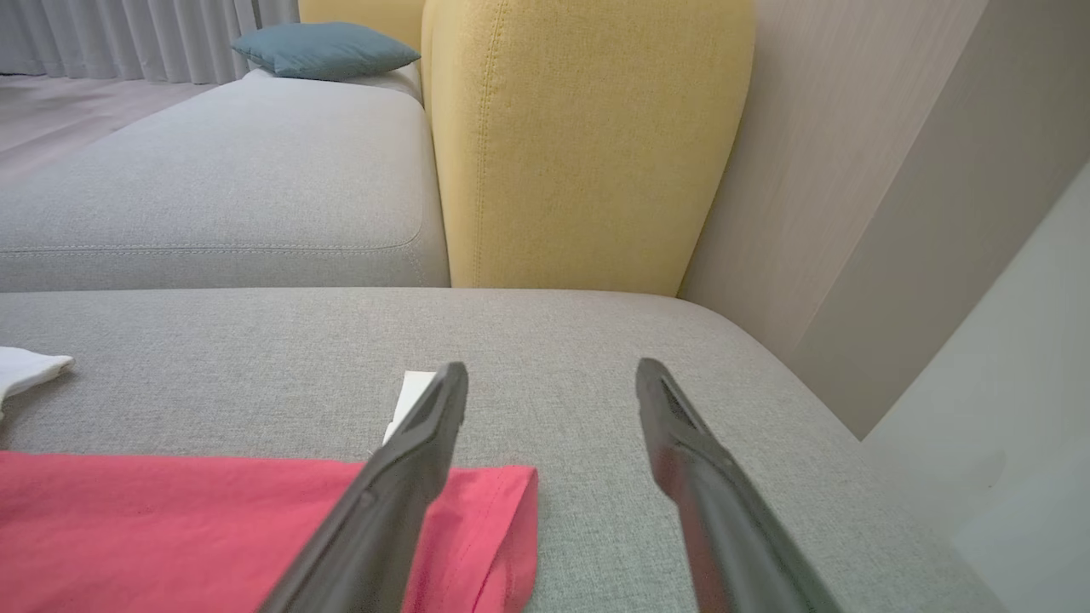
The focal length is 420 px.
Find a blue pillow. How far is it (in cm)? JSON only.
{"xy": [330, 52], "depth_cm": 126.8}
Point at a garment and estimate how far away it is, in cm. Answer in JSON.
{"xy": [138, 533], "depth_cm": 15.6}
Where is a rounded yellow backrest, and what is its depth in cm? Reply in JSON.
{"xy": [584, 90], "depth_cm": 38.6}
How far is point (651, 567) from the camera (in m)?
0.193
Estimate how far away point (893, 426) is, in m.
0.564
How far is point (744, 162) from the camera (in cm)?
47.4
